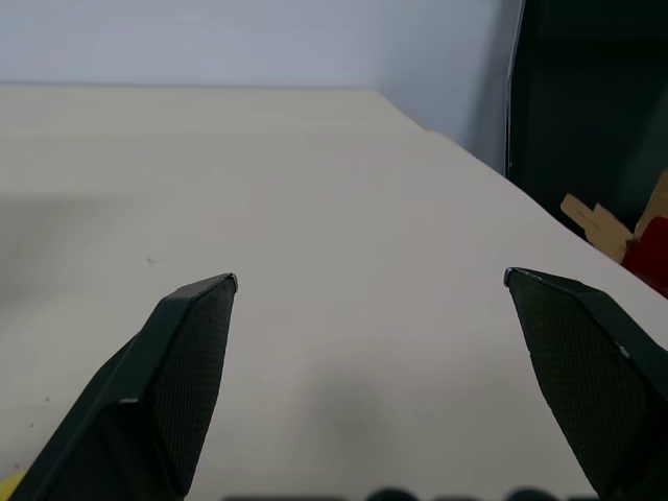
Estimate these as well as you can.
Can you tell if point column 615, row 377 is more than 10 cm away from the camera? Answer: nope
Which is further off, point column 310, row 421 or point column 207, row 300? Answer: point column 310, row 421
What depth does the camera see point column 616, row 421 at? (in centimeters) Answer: 6.7 cm
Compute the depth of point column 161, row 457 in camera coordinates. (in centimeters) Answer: 6.4 cm
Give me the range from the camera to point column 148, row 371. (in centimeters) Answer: 6.3 cm
